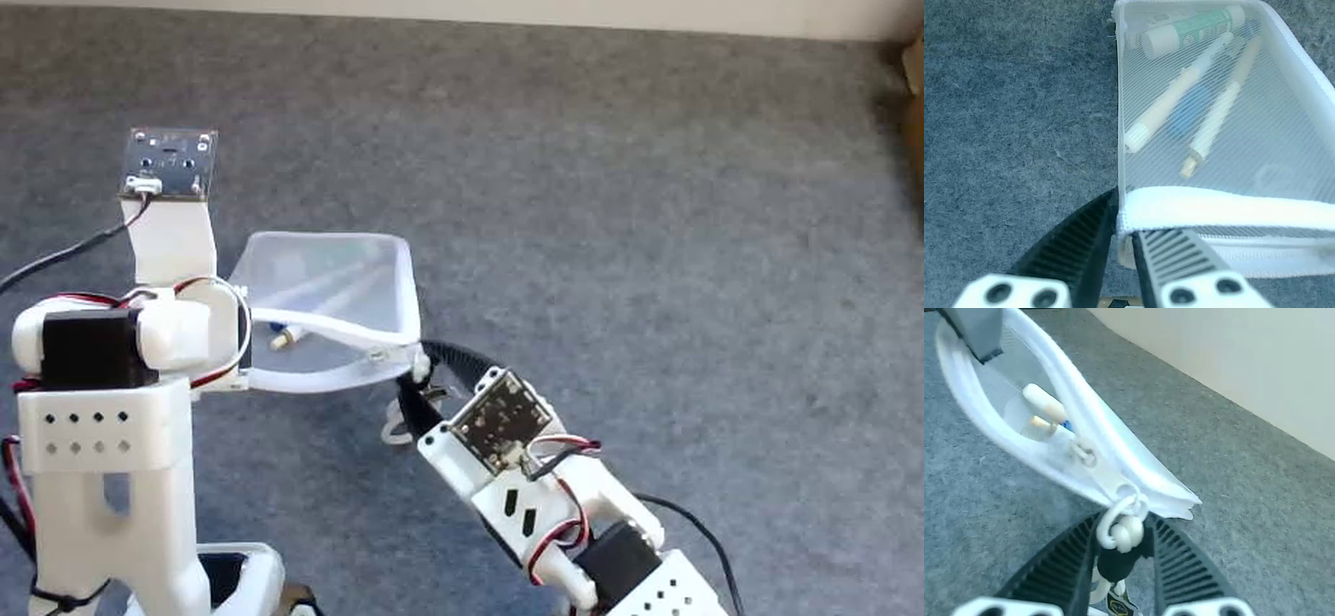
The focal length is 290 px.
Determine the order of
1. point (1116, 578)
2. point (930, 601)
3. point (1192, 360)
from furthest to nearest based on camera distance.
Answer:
1. point (1192, 360)
2. point (930, 601)
3. point (1116, 578)

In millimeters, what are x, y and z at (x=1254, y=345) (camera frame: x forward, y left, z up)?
(435, -177, 175)

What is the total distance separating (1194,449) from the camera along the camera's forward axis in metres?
0.368

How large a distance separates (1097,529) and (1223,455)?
0.289 m

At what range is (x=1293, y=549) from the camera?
0.278 m

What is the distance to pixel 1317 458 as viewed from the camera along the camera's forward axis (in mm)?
410

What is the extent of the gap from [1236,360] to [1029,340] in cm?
40.8

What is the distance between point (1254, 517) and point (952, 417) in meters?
0.342

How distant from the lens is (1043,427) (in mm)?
174

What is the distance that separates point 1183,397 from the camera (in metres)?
0.467

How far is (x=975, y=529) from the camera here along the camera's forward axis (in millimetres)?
228

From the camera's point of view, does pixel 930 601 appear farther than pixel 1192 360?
No

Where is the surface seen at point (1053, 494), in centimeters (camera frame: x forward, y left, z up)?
(26.8, 7.8, -3.0)

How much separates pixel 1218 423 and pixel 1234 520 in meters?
0.181

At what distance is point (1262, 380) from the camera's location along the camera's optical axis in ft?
1.463

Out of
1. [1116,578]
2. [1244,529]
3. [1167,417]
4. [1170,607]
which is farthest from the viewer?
[1167,417]

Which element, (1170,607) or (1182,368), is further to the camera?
(1182,368)

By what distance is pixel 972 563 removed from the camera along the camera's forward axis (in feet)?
0.683

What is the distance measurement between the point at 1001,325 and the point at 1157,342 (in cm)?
47.5

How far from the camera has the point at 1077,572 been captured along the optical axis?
3.58 inches

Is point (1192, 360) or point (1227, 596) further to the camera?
point (1192, 360)

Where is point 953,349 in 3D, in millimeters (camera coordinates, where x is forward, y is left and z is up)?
(125, 79, 48)

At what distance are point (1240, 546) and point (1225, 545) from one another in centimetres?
1.4
